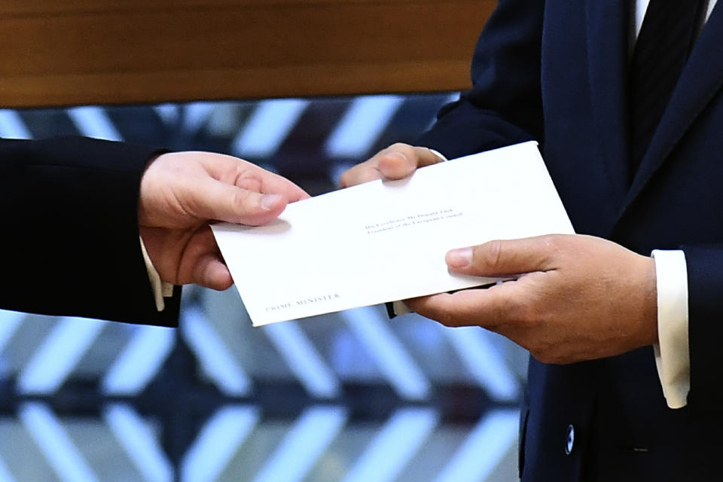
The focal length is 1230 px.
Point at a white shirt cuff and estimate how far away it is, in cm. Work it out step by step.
Location: (672, 326)
Endpoints: (669, 251), (675, 407)
Size in pixels = sqrt((675 - 669)^2 + (407 - 251)^2) = 156 px
Real size: about 10.0 cm
Depth = focal length * real size / size in pixels = 1230 * 10.0 / 156 = 78.8 cm
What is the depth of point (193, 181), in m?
0.866
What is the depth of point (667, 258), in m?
0.786
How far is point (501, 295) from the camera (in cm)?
78.9
